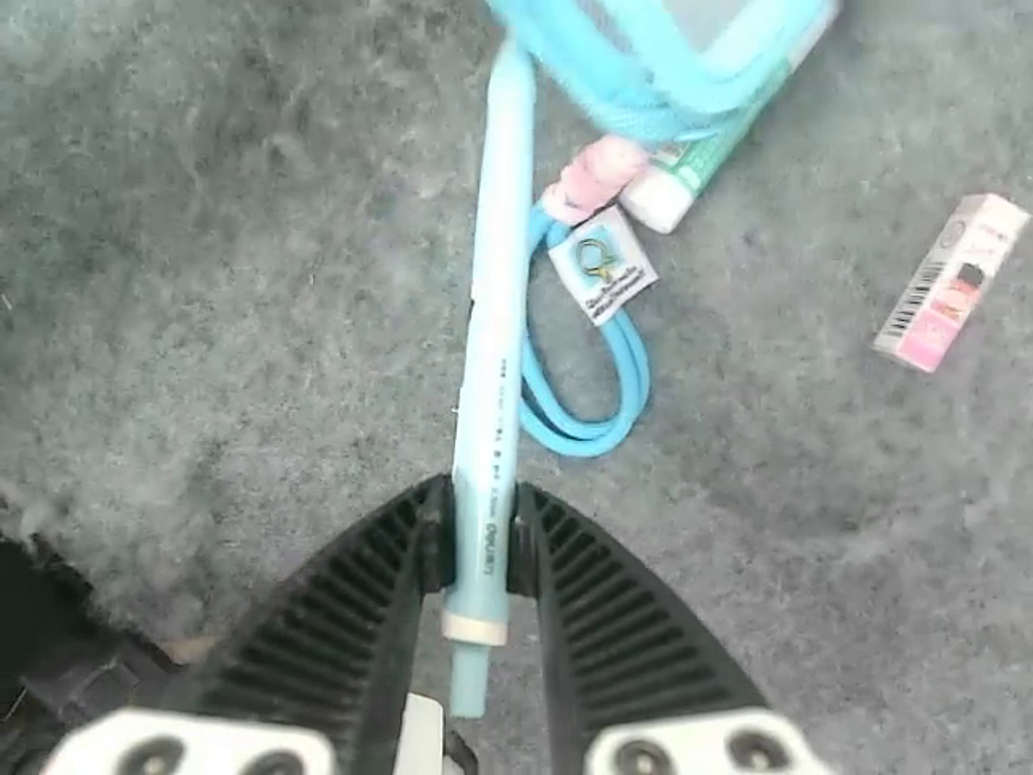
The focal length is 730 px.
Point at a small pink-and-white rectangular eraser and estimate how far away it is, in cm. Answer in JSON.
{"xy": [953, 283], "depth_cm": 23.7}
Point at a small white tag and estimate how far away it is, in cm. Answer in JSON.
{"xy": [601, 272], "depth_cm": 23.1}
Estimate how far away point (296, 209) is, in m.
0.224
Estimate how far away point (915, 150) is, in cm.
24.3
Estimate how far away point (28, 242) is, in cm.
21.7
